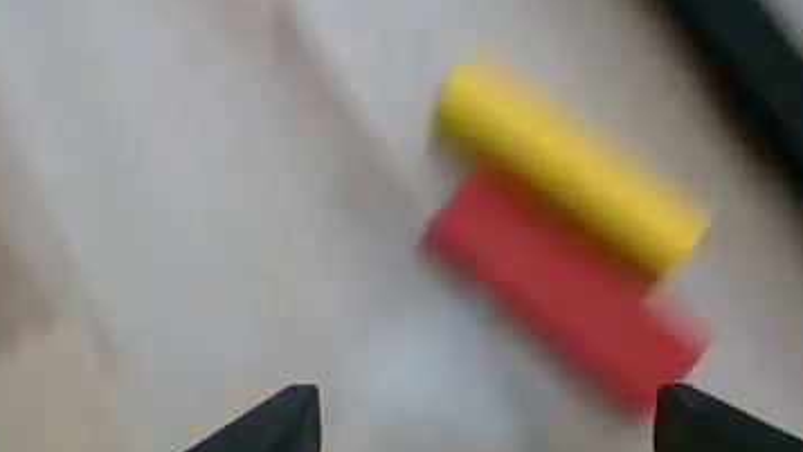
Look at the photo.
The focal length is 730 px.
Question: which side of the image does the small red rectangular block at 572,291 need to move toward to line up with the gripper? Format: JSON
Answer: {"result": "left"}

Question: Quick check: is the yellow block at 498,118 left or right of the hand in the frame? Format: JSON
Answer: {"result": "right"}

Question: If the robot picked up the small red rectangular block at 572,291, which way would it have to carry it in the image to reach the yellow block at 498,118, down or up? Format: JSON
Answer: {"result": "up"}

